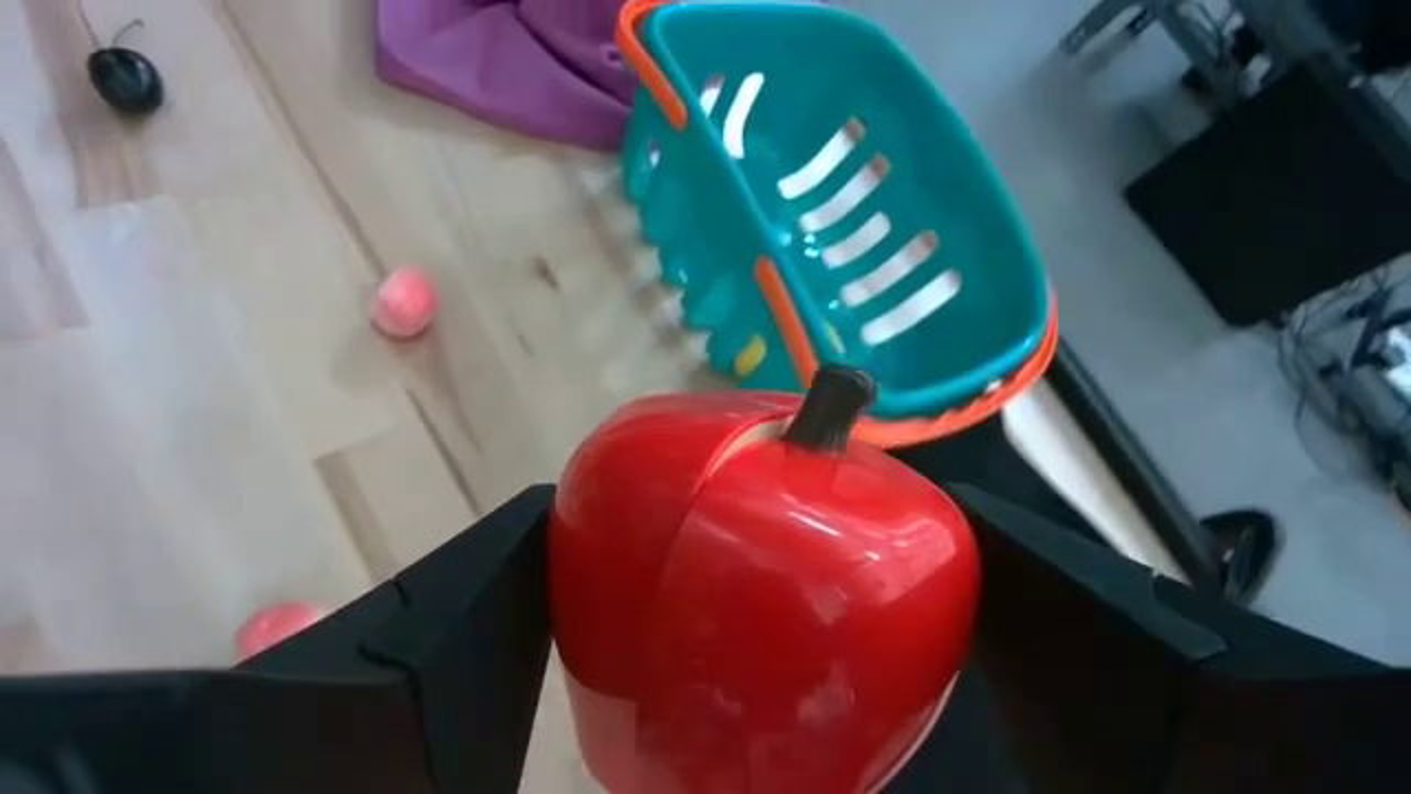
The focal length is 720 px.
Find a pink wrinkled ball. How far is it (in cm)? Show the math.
Location: (404, 301)
Edges: (380, 329), (431, 278)
Span in pixels = √((431 − 380)² + (329 − 278)²) = 72 px
True span ≈ 3.0 cm
Distance from the camera = focal length × true span / span in pixels = 720 × 3.0 / 72 = 30.0 cm
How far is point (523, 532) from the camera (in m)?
0.088
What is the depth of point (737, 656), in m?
0.074
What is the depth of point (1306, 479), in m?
2.278
